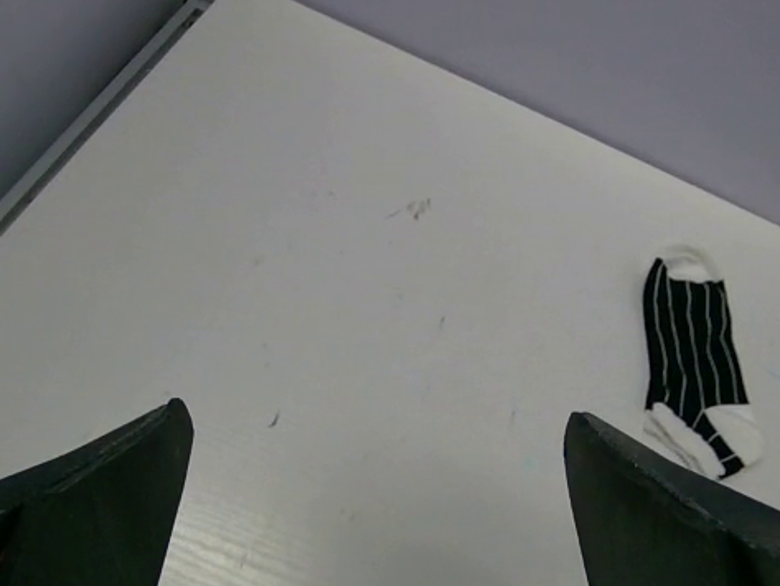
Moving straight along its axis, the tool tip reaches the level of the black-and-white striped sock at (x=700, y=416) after 0.19m.
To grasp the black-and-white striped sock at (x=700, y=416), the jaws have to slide right.
